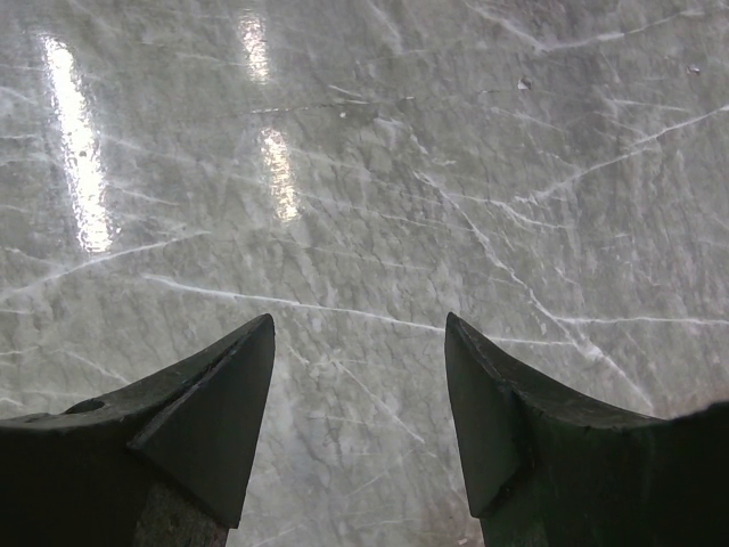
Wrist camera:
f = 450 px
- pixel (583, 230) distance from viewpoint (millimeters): 382
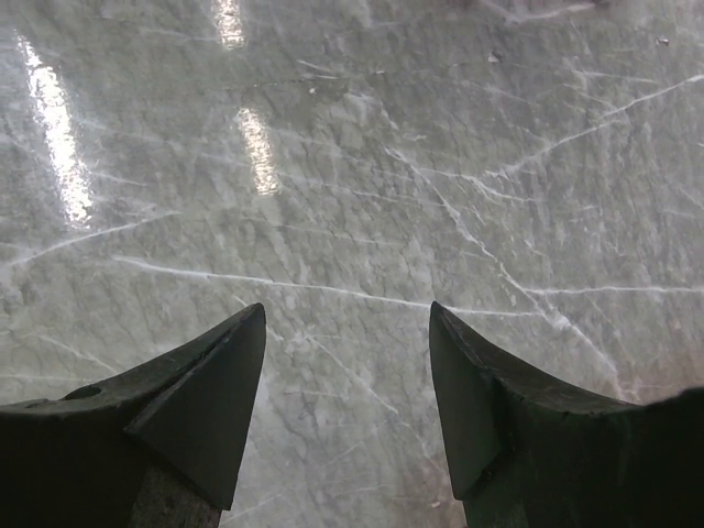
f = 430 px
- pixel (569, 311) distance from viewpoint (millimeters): 381
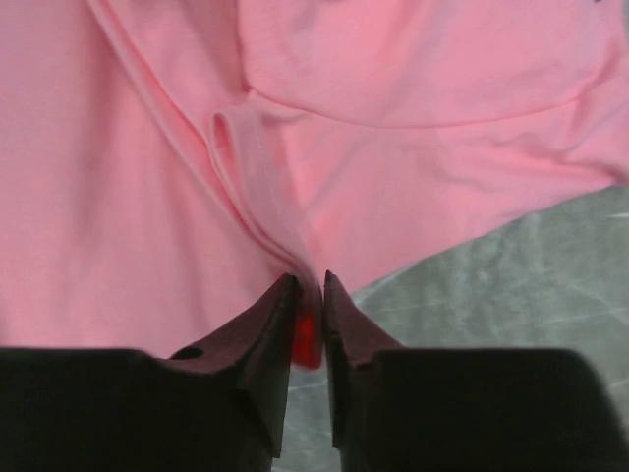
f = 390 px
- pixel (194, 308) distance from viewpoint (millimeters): 182
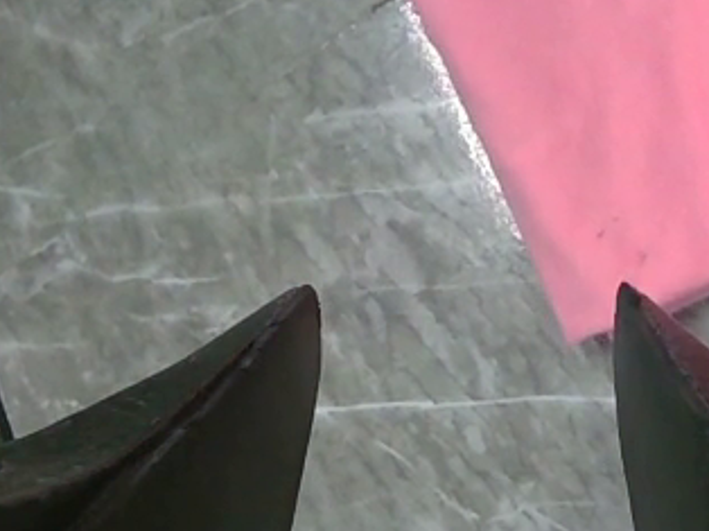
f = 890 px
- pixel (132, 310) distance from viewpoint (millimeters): 382
